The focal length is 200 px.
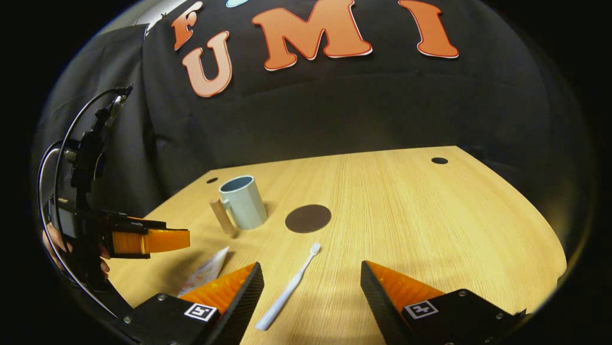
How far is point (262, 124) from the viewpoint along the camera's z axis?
0.662 meters

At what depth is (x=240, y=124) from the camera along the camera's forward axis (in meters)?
0.677

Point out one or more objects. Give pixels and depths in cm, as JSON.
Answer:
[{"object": "toothbrush", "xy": [289, 289], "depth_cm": 19.0}, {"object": "coaster", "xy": [307, 218], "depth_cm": 34.2}]

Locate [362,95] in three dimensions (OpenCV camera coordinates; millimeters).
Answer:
(173, -272, 525)

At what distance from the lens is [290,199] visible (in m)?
0.426

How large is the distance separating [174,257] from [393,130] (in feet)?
2.347

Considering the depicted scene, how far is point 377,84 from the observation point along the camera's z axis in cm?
49.0

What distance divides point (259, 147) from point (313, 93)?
307 millimetres

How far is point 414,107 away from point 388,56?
19.9 cm

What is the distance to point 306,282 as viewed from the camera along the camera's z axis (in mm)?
201

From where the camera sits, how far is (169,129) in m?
0.698

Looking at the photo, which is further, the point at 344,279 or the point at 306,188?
the point at 306,188

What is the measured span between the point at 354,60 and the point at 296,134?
0.346 metres

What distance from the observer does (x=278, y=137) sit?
0.677m

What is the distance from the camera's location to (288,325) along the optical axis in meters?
0.141

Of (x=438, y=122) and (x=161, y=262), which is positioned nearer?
(x=161, y=262)

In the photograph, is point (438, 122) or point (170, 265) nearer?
point (170, 265)

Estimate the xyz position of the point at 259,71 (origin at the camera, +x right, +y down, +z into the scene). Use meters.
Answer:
(-0.156, -0.390, 0.549)
